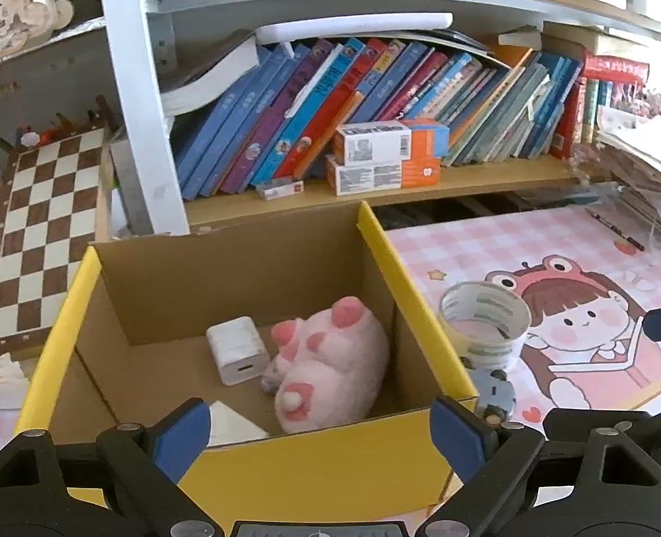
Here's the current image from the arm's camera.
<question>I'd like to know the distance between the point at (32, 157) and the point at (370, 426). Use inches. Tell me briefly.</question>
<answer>Just about 20.1 in.</answer>
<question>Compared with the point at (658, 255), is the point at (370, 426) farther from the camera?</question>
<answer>no</answer>
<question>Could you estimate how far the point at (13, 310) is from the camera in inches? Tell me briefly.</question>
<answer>About 13.7 in.</answer>
